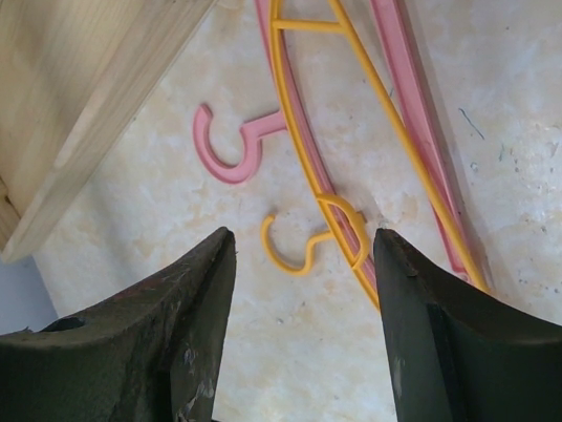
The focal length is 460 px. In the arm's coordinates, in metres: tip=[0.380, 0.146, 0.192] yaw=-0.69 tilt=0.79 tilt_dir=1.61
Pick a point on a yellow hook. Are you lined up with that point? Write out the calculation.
Yellow hook: pixel (297, 271)
Where the gripper would land if lowered vertically: (463, 135)
Error right in the picture ~ -0.131 m
Error up in the picture ~ -0.139 m
Picture right, in the arm's axes = (cos(yaw), sin(yaw)) = (cos(-0.69), sin(-0.69)) = (0.771, -0.637)
Picture up, in the arm's axes = (-sin(yaw), cos(yaw)) = (0.637, 0.771)
Move = error right * picture right + error up * picture up = -0.131 * (0.771, -0.637) + (-0.139) * (0.637, 0.771) = (-0.190, -0.024) m
Goal = tip + move = (0.380, 0.146) + (-0.190, -0.024) = (0.190, 0.122) m
Distance to move = sqrt((-0.190)**2 + (-0.024)**2) = 0.192 m
Lined up (within 0.02 m)? 0.192 >= 0.02, so no
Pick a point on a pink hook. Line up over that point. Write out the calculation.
Pink hook: pixel (250, 155)
Where the gripper would land if lowered vertically: (463, 135)
Error right in the picture ~ -0.177 m
Error up in the picture ~ -0.041 m
Picture right, in the arm's axes = (cos(yaw), sin(yaw)) = (cos(-0.69), sin(-0.69)) = (0.771, -0.637)
Picture up, in the arm's axes = (-sin(yaw), cos(yaw)) = (0.637, 0.771)
Move = error right * picture right + error up * picture up = -0.177 * (0.771, -0.637) + (-0.041) * (0.637, 0.771) = (-0.163, 0.081) m
Goal = tip + move = (0.380, 0.146) + (-0.163, 0.081) = (0.217, 0.227) m
Distance to move = sqrt((-0.163)**2 + 0.081**2) = 0.182 m
Lined up before moving (within 0.02 m)? 0.182 >= 0.02, so no
